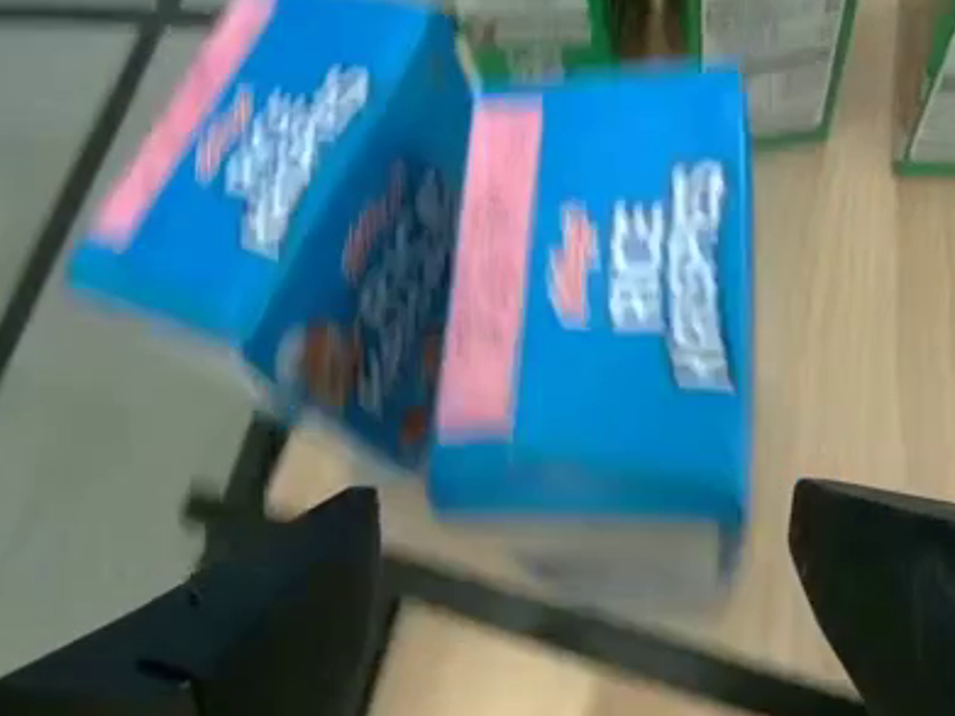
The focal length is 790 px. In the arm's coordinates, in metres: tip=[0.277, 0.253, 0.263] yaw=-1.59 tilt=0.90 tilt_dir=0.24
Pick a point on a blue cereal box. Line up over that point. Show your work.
Blue cereal box: pixel (272, 230)
Where the gripper would land: (583, 521)
Gap right in the picture ≈ -0.047 m
Gap up in the picture ≈ 0.049 m
Picture right, in the arm's axes = (cos(yaw), sin(yaw)) = (cos(-1.59), sin(-1.59)) = (-0.019, -1.000)
Picture up, in the arm's axes = (-sin(yaw), cos(yaw)) = (1.000, -0.019)
Move = gap right * picture right + gap up * picture up = -0.047 * (-0.019, -1.000) + 0.049 * (1.000, -0.019) = (0.050, 0.046) m
Goal = tip + move = (0.277, 0.253) + (0.050, 0.046) = (0.327, 0.299) m
Length of the move = sqrt(0.050^2 + 0.046^2) = 0.068 m
Already lined up (within 0.02 m)? 0.068 >= 0.02, so no
